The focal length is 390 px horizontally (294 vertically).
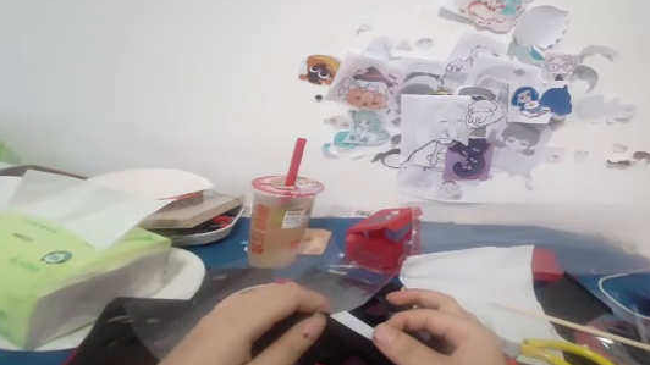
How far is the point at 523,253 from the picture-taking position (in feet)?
1.543

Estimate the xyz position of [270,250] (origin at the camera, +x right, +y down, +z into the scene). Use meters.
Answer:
(-0.057, 0.107, 0.558)

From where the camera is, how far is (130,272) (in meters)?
0.468

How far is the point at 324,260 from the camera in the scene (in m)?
0.600

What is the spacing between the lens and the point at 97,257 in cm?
44.3

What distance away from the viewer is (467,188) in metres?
0.689

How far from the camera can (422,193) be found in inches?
27.63

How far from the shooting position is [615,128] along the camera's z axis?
1.945 ft

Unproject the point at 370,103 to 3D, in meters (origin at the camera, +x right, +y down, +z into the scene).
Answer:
(0.074, -0.173, 0.640)

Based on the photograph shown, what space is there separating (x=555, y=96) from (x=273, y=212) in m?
0.494

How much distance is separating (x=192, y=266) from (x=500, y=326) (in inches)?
13.99

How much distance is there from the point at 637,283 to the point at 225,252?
1.885 feet

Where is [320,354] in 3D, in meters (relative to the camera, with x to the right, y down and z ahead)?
(0.003, 0.139, 0.289)

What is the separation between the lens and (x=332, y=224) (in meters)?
0.676

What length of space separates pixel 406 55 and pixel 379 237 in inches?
14.78

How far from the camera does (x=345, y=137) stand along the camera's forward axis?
0.675 metres

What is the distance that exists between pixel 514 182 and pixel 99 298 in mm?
588
